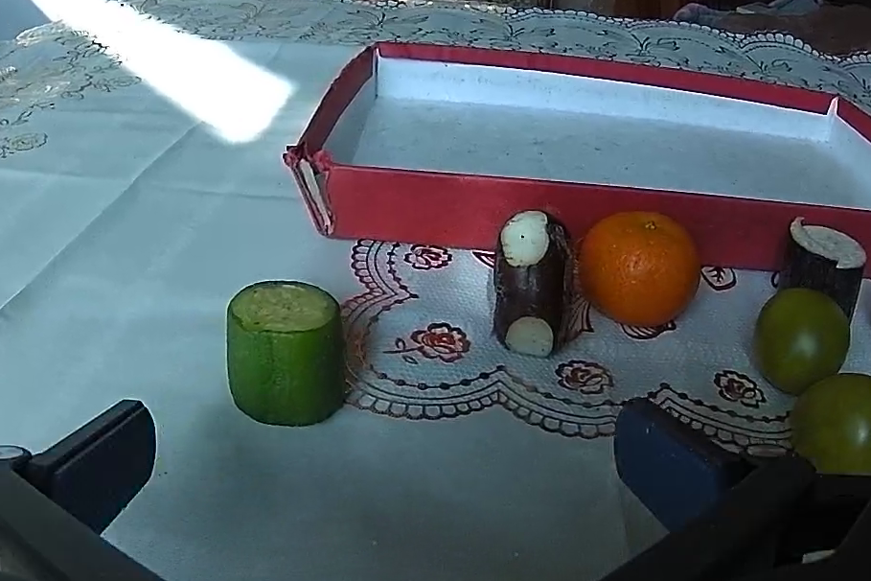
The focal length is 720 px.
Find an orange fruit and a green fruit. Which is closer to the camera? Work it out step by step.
Orange fruit: pixel (635, 260), depth ≈ 22.5 cm
Green fruit: pixel (801, 330), depth ≈ 19.5 cm
Depths: 19.5 < 22.5
Closer: green fruit
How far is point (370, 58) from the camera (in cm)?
41.1
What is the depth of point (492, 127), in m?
0.396
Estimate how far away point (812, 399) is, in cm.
16.9
